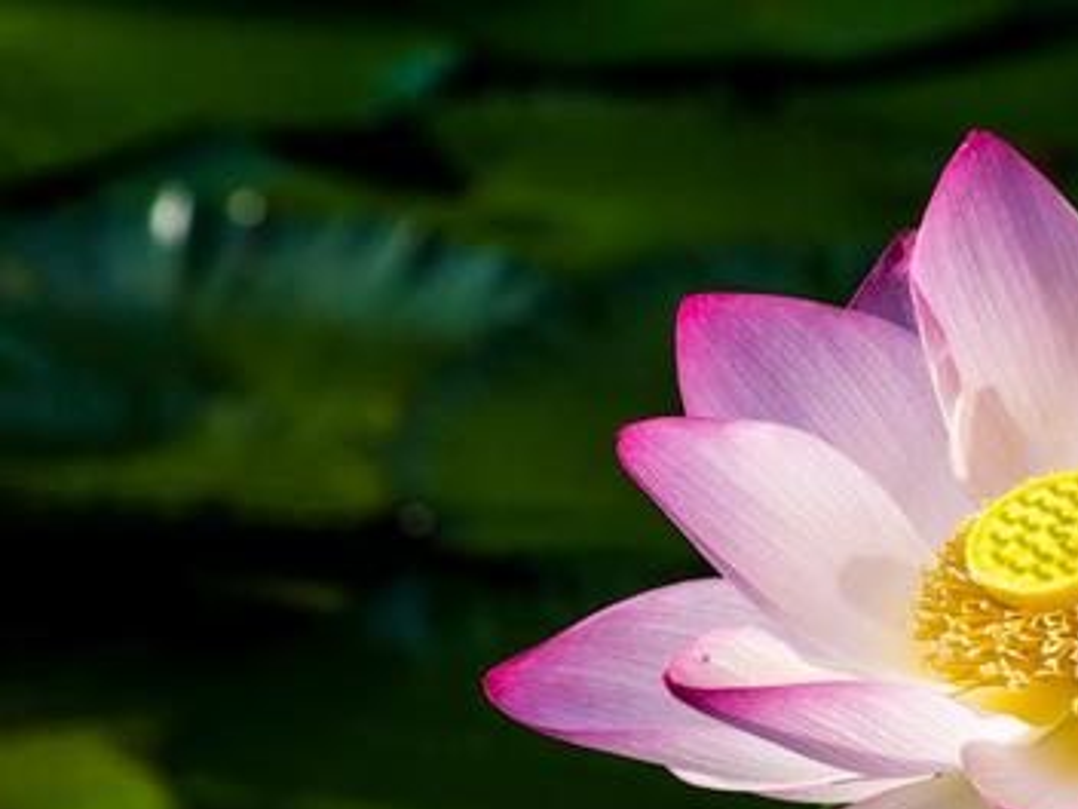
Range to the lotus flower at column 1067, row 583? Close to 71.8 centimetres.
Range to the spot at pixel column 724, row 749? Close to 70.3 centimetres.
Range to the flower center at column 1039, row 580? Close to 71.8 centimetres.
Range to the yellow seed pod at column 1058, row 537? Close to 72.5 centimetres.
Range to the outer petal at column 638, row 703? Close to 71.8 centimetres.
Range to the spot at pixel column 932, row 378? Close to 75.0 centimetres.
